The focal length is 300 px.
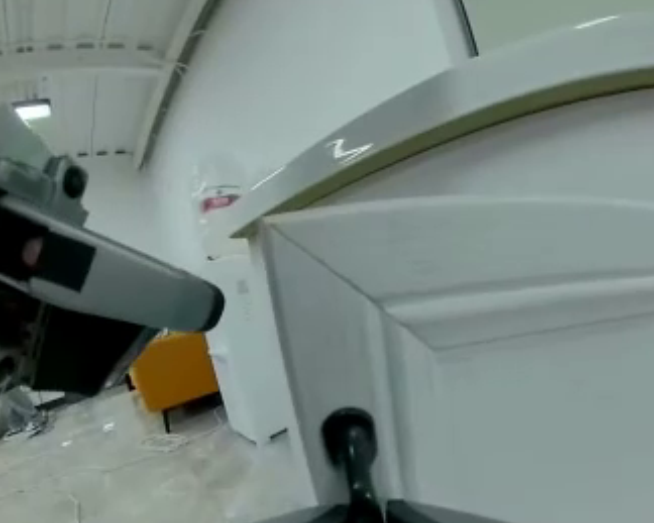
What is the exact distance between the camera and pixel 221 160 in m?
1.47

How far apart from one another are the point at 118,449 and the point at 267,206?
1894mm

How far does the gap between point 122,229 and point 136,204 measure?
0.37 meters

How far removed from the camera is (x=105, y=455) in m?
1.37

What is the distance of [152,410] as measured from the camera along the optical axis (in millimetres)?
1574

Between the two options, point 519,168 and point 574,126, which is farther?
point 519,168

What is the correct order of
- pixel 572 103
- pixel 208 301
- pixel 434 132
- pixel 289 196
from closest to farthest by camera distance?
pixel 208 301
pixel 572 103
pixel 434 132
pixel 289 196

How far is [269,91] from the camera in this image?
1.46 m

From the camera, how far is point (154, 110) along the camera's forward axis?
3026 millimetres

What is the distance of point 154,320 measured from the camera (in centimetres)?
12.5

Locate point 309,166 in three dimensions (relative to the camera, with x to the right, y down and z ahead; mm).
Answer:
(-21, -115, 382)

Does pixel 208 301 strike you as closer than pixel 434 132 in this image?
Yes

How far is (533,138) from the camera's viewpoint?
0.687 ft

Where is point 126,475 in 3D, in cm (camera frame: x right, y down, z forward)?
(-99.8, 92.3, 109.0)

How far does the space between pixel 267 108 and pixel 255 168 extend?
297 mm

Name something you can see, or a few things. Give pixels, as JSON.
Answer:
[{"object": "white door panel", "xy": [566, 358]}]

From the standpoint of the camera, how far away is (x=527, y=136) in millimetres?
213

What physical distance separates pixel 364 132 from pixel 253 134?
1.44 meters
